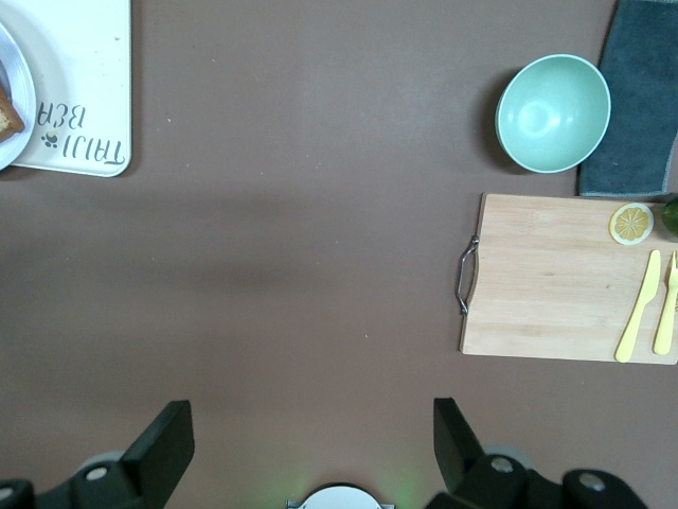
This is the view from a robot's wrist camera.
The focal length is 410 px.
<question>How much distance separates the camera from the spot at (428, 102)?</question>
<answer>~524 mm.</answer>
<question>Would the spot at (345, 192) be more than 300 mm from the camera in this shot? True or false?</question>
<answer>True.</answer>
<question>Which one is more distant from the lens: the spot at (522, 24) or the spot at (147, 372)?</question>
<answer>The spot at (147, 372).</answer>
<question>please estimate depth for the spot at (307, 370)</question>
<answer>~619 mm.</answer>
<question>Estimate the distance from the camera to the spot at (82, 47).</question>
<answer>~503 mm.</answer>
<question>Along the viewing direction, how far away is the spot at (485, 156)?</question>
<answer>~543 mm.</answer>
